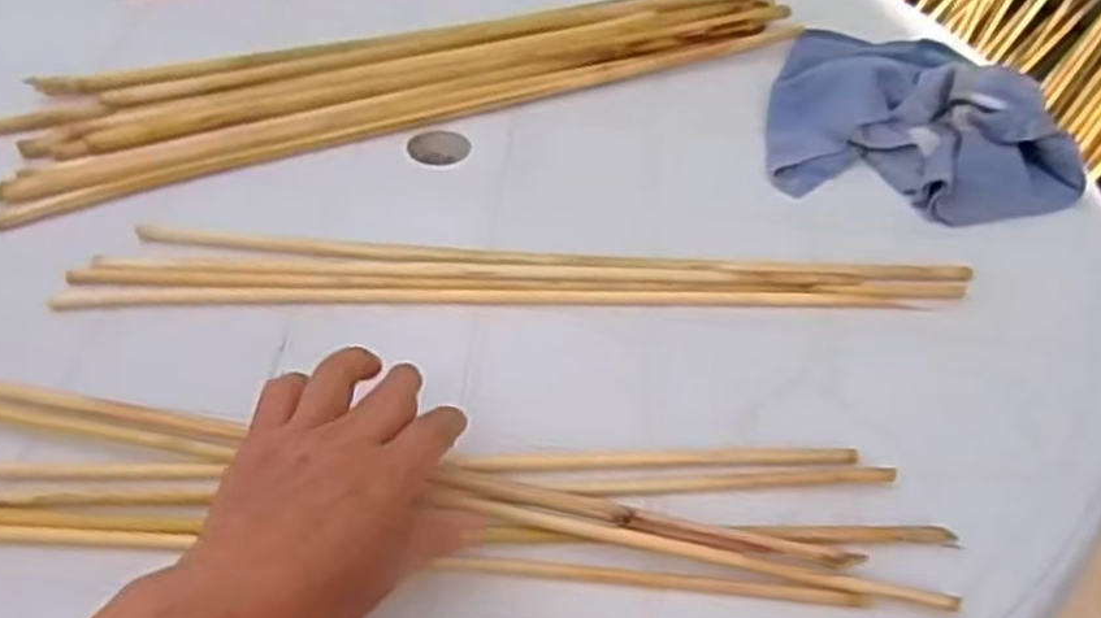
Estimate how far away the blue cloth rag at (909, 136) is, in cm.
66.5
